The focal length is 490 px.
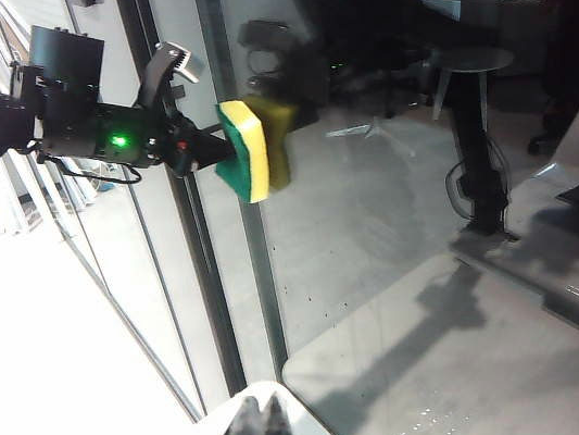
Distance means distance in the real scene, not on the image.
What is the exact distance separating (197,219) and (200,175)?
72 millimetres

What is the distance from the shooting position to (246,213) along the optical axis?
78.2 centimetres

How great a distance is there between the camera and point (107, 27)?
0.689m

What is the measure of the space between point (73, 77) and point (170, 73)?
8.8 centimetres

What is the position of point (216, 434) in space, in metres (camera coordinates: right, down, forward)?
(-0.109, 0.327, 0.762)

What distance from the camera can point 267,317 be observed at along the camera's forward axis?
0.907 meters

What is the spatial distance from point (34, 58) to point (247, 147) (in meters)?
0.218

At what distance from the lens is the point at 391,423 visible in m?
0.747

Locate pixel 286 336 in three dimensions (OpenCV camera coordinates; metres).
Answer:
(-0.006, 0.224, 0.937)

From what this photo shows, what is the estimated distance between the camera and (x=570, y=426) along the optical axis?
0.703 metres

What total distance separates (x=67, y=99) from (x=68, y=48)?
0.044 meters

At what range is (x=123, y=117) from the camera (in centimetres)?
48.5

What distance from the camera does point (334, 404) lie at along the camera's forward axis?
2.586 ft

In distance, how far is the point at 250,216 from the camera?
2.586 ft

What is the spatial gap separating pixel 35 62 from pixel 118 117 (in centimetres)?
8.2

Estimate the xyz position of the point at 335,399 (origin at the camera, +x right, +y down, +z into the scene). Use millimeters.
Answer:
(73, 289, 794)

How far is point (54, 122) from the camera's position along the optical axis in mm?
446

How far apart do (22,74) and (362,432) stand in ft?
2.086
